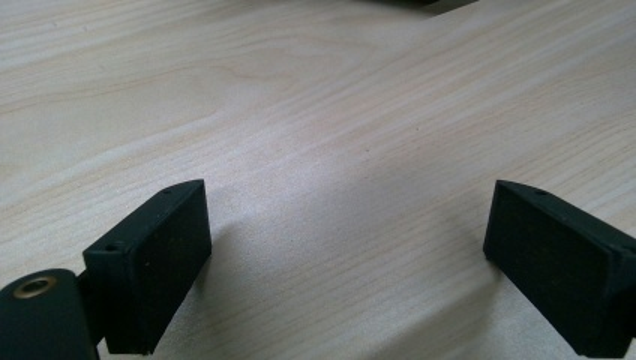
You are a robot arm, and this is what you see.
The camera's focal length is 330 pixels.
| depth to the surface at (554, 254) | 76 millimeters |
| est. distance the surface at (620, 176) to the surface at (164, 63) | 242 millimeters |
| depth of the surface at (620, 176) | 156 millimeters |
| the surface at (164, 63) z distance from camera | 181 millimeters |
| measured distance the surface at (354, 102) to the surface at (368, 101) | 7 millimeters |
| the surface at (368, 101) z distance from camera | 170 millimeters |
